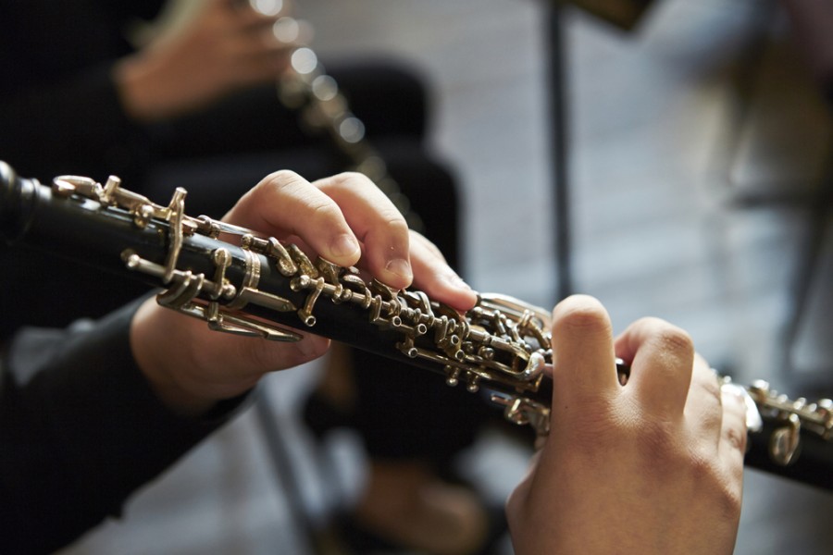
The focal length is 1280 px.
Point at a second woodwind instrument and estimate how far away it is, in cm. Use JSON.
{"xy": [333, 117], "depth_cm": 95.4}
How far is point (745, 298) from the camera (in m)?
1.31
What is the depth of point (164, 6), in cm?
103.9
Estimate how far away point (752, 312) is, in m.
1.29
